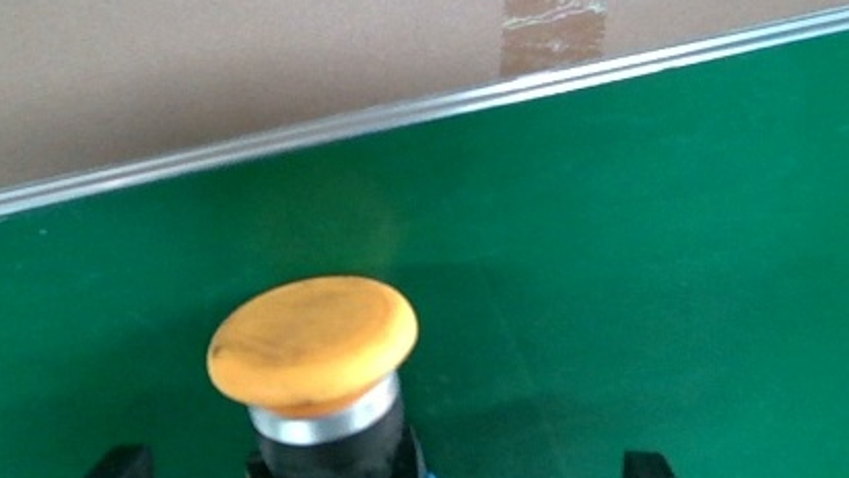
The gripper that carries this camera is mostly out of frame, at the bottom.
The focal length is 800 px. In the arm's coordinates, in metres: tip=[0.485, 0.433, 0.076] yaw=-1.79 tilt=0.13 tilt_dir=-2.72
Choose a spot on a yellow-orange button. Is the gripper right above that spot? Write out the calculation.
Yellow-orange button: pixel (324, 458)
Going straight down, the gripper lands at: (395, 472)
Offset right in the picture ≈ -0.013 m
Offset up in the picture ≈ 0.017 m
Picture right, in the arm's axes = (cos(yaw), sin(yaw)) = (cos(-1.79), sin(-1.79)) = (-0.217, -0.976)
Picture up, in the arm's axes = (-sin(yaw), cos(yaw)) = (0.976, -0.217)
Move = offset right × picture right + offset up × picture up = -0.013 × (-0.217, -0.976) + 0.017 × (0.976, -0.217) = (0.019, 0.009) m
Goal = tip + move = (0.485, 0.433) + (0.019, 0.009) = (0.504, 0.442) m
Length of the move = √(0.019² + 0.009²) = 0.021 m
Lined up (within 0.02 m)? 0.021 ≥ 0.02, so no
